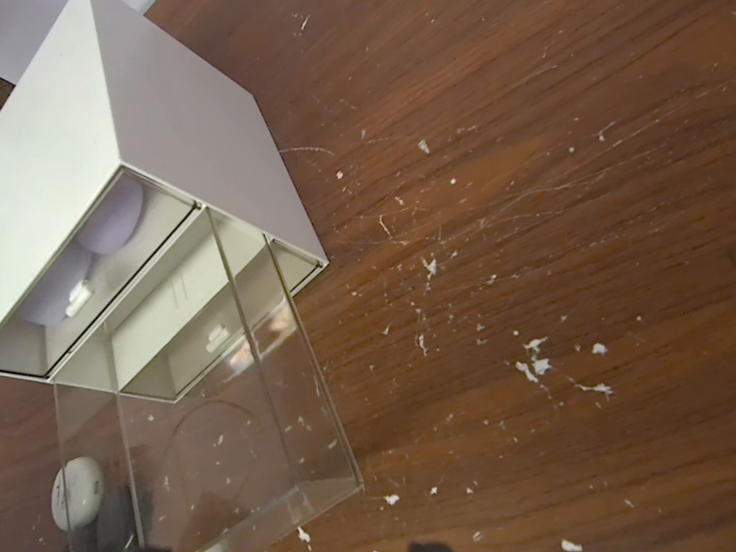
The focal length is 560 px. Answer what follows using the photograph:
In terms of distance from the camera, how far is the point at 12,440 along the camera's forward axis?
20.14 inches

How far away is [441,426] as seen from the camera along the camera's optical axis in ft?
0.910

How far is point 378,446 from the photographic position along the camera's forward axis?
292mm

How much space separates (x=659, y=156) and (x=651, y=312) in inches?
2.45

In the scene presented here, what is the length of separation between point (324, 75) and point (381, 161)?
92 millimetres

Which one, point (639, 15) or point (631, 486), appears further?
point (639, 15)

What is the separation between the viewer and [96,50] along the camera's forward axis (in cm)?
27.5

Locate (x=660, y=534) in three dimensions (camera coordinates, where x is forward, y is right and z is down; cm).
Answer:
(22.3, 10.0, 8.5)

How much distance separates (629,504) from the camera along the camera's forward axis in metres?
0.231

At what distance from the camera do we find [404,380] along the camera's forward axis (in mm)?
294

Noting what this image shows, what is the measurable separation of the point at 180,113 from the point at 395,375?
18.1 centimetres

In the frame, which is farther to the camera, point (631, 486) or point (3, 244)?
point (3, 244)

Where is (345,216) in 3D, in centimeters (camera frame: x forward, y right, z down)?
(34.3, -1.5, -3.4)

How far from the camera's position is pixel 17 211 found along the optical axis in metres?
0.282

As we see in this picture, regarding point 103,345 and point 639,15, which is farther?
point 103,345

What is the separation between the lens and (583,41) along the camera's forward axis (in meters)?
0.291

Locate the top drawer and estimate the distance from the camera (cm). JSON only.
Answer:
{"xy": [131, 270], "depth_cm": 28.1}

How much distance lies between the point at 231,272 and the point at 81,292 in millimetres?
84
